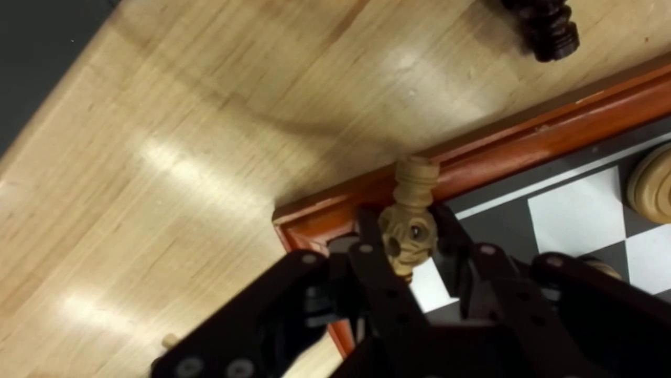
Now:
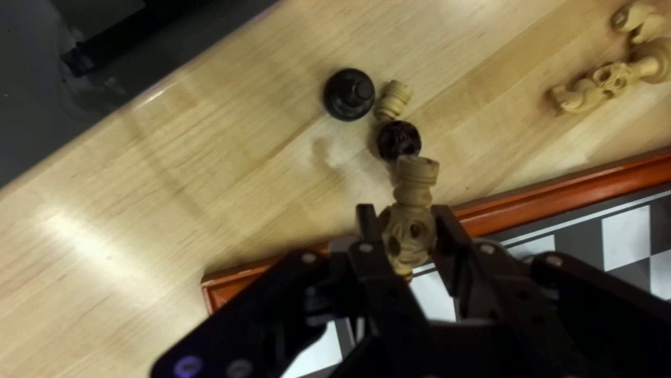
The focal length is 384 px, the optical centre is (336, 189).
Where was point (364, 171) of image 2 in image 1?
[476, 39]
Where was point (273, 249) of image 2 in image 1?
[356, 168]
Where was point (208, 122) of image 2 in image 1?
out of view
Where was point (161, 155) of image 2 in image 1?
[187, 60]
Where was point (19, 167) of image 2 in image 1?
hidden
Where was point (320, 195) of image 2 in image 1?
[412, 85]
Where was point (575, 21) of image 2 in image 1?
out of view
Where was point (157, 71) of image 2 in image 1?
out of view
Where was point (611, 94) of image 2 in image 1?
out of view
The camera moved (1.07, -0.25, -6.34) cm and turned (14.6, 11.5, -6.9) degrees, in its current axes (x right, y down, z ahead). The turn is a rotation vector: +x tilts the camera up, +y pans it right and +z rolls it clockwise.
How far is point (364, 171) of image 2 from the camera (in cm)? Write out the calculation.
Match in image 1: (476, 39)
Lens distortion: small
Corrected for the turn = (476, 39) rotated by (-14.6, -11.5, 6.9) degrees = (398, 160)
Parallax in x = 398 − 364 = 34 px
Pixels from centre = 398 − 336 = 62 px
Depth = (focal length × move right − pixels from centre × move ahead) ÷ parallax = (384 × 1.07 − 62 × (-6.34)) ÷ 34 = (410.88 − (-393.08)) ÷ 34 = 803.96 ÷ 34 = 23.6 cm
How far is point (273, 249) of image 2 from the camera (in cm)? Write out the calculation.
Match in image 1: (356, 168)
Lens distortion: small
Corrected for the turn = (356, 168) rotated by (-14.6, -11.5, 6.9) degrees = (274, 265)
Parallax in y = 265 − 249 = 16 px
Pixels from centre = 265 − 189 = 76 px
Depth = (focal length × move down − pixels from centre × move ahead) ÷ parallax = (384 × (-0.25) − 76 × (-6.34)) ÷ 16 = (-96 − (-481.84)) ÷ 16 = 385.84 ÷ 16 = 24.1 cm
